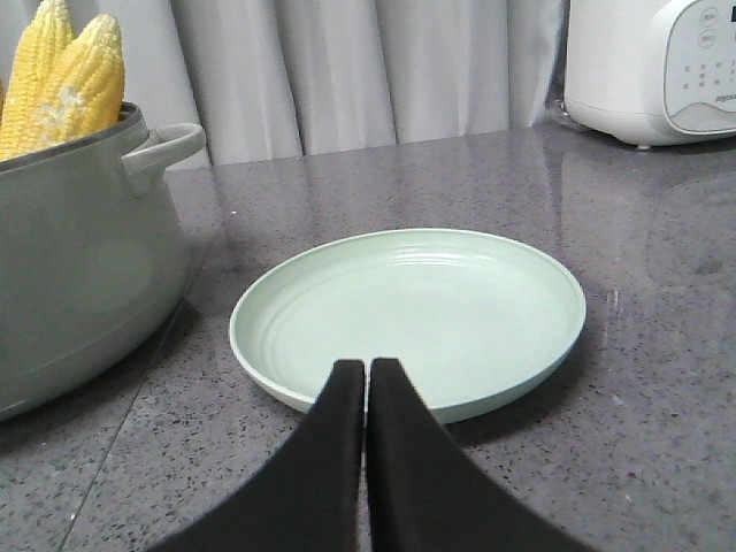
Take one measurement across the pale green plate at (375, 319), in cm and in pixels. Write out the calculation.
Actual size ~ 18.9 cm
Edge pixels: (234, 308), (576, 336)
Size in pixels = sqrt((576 - 234)**2 + (336 - 308)**2) = 343 px
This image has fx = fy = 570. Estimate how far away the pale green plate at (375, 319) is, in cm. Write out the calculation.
Depth = focal length * actual size / size in pixels = 570 * 18.9 / 343 = 31.4 cm
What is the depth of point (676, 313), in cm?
33.7
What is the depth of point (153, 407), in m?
0.310
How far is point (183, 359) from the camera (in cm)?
35.0
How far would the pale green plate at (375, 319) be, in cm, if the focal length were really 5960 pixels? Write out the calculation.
Depth = focal length * actual size / size in pixels = 5960 * 18.9 / 343 = 328.4 cm
